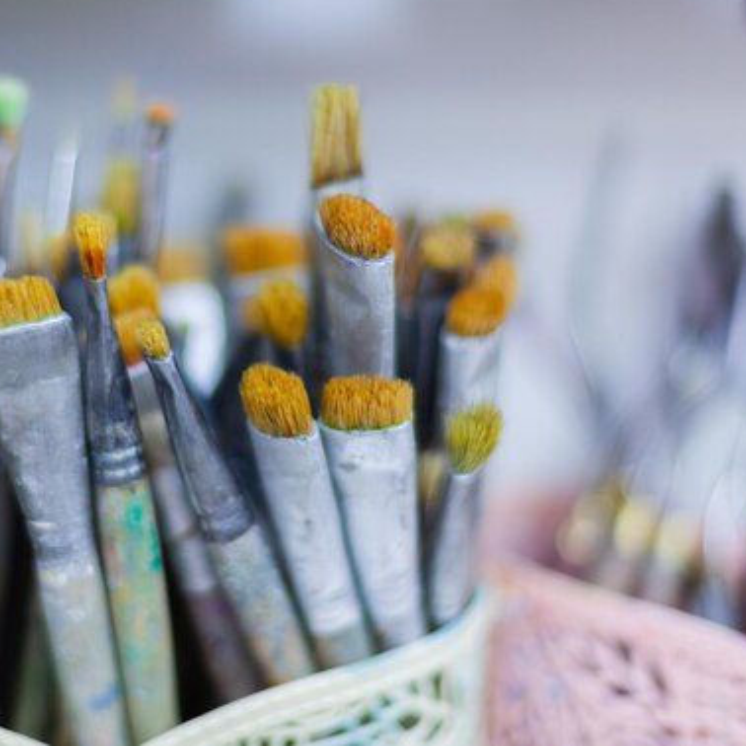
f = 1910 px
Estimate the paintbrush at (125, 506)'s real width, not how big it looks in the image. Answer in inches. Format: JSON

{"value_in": 0.4}

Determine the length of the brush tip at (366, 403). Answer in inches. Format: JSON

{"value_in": 0.7}

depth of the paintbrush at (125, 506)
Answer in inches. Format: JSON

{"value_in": 15.1}

